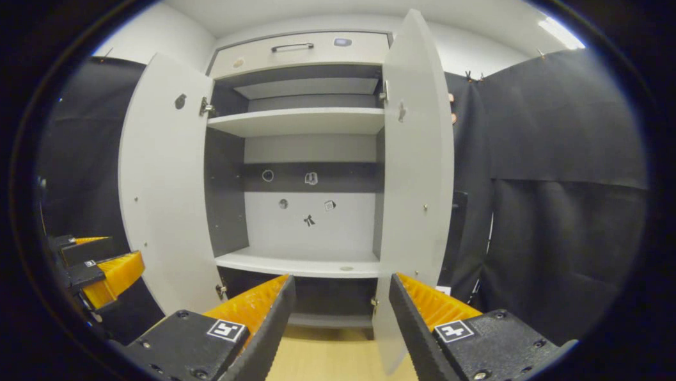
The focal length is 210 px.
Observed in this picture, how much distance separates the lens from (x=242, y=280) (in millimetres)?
655

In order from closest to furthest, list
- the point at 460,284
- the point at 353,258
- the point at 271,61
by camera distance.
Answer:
the point at 271,61, the point at 353,258, the point at 460,284

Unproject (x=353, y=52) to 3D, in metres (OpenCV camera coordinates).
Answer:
(0.038, -0.406, 0.417)

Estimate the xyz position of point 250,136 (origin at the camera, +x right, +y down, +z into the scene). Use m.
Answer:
(-0.324, -0.231, 0.686)

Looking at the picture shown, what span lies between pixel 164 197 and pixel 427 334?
1.587 ft

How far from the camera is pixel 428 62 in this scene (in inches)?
5.80

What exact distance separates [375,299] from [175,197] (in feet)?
1.92

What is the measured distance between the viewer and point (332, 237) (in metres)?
0.77

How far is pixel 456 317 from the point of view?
2.86 inches

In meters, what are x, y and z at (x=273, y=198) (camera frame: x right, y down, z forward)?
(-0.249, 0.032, 0.761)

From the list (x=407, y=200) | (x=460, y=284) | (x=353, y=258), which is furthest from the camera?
(x=460, y=284)

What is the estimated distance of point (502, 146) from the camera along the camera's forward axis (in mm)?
829

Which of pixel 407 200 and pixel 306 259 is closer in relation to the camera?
pixel 407 200

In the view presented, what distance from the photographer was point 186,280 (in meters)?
0.35

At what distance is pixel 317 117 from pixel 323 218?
0.43 meters

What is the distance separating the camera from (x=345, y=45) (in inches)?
16.39

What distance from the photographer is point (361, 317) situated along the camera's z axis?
0.57 metres

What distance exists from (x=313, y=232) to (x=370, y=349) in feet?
1.80

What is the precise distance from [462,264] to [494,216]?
374mm

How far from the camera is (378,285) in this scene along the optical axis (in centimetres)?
46.8

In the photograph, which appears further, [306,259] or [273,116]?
[306,259]

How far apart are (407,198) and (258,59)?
0.55 m

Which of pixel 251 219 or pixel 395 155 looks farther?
pixel 251 219
